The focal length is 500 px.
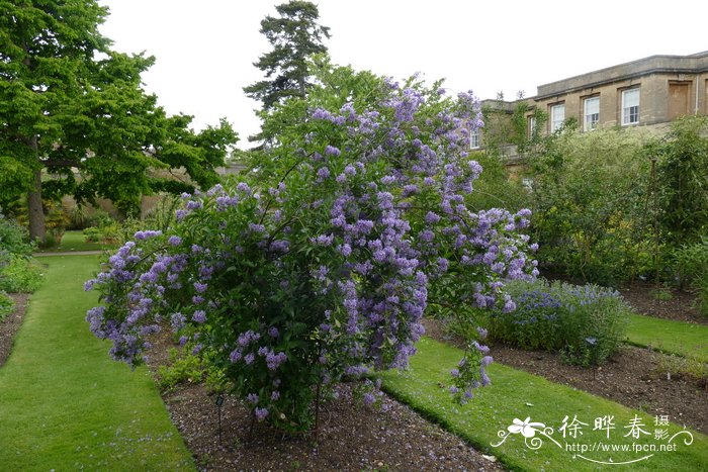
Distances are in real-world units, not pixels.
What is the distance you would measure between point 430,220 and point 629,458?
262cm

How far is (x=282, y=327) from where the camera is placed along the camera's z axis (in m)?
3.17

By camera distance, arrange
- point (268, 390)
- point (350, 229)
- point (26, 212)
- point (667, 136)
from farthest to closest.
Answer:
point (26, 212)
point (667, 136)
point (268, 390)
point (350, 229)

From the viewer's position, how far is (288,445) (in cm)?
372

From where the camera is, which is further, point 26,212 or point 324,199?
point 26,212

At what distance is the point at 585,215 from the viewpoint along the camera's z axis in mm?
10914

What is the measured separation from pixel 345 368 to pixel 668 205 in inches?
387

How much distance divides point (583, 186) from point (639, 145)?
7.47 metres

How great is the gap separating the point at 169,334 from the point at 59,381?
1.77 metres

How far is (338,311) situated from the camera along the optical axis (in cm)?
268

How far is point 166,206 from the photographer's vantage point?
421 inches

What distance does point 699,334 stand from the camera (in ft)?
24.7

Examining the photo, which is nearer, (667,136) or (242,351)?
(242,351)

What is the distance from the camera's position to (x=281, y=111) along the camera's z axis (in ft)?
25.1

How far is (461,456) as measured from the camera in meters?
3.82

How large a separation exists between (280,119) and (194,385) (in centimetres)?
440

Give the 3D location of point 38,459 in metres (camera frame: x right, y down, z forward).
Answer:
(-2.45, 1.74, 3.87)

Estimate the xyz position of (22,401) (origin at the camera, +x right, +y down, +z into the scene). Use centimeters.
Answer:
(-339, 170, 509)

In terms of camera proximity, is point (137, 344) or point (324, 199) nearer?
point (324, 199)

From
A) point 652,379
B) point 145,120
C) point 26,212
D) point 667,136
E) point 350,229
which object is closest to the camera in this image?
point 350,229

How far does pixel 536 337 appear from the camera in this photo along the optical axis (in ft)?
21.7

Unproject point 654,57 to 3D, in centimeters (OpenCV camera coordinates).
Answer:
(1503, -894, 2484)

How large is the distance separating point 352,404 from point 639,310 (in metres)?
7.15
